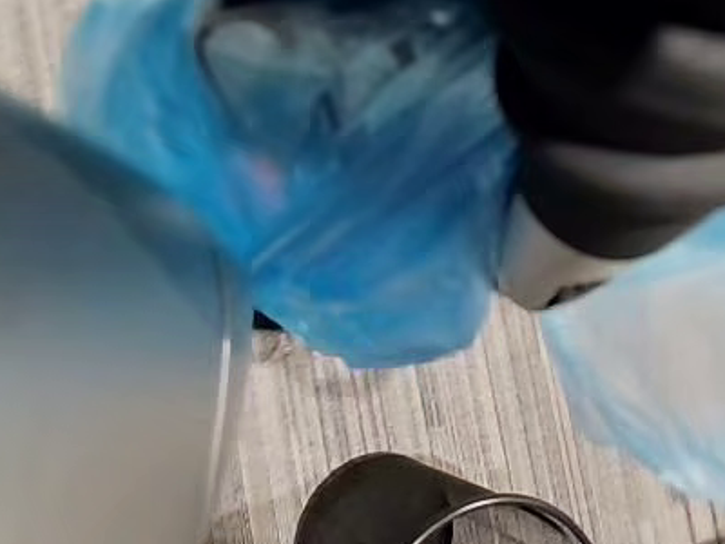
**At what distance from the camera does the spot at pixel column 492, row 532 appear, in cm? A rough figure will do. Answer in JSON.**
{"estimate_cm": 67}

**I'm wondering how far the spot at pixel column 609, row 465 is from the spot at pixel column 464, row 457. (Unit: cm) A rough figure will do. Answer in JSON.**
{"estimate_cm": 24}

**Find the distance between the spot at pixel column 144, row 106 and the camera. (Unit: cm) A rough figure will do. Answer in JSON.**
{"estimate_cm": 12}

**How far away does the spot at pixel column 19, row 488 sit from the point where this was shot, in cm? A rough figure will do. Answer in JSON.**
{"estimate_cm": 13}

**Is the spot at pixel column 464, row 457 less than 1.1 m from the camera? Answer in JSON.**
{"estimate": true}

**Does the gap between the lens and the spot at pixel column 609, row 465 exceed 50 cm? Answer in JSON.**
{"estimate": true}

